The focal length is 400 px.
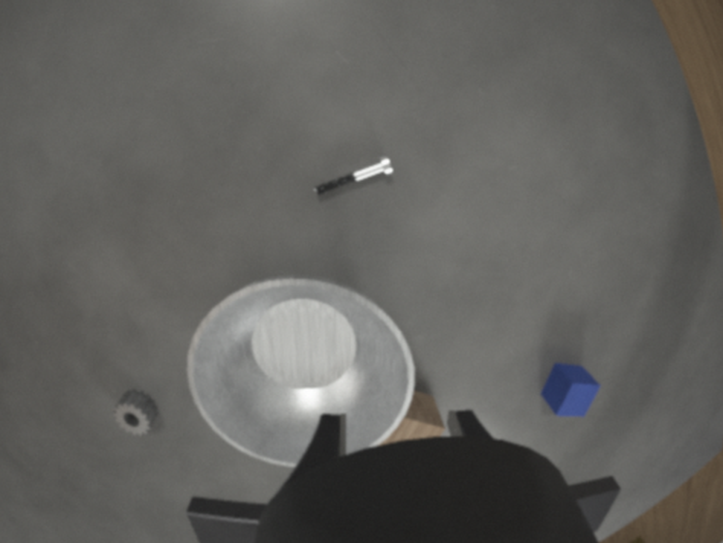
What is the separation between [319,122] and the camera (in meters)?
0.197

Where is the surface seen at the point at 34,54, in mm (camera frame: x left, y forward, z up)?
(198, 164, 135)

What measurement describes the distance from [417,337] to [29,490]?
425 mm

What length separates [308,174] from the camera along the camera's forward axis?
0.206m

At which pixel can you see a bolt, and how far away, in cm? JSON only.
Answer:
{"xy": [359, 174], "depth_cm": 19.9}

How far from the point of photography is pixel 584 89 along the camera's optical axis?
198 mm

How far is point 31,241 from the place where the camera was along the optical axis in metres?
0.202

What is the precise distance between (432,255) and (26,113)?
10.47 inches

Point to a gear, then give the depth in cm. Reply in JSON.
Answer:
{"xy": [139, 408], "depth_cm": 22.7}

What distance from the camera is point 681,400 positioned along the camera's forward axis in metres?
0.290

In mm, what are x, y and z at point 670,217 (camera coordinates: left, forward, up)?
(-221, 228, 39)

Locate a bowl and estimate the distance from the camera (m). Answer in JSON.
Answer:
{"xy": [299, 366], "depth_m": 0.237}

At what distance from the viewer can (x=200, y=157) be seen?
0.198 metres

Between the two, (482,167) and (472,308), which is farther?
(472,308)

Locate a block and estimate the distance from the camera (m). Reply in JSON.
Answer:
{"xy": [569, 389], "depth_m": 0.233}

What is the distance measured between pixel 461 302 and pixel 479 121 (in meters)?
0.105

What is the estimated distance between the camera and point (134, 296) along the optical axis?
0.720 feet

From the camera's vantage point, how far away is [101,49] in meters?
0.171

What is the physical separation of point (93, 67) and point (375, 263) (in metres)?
0.201
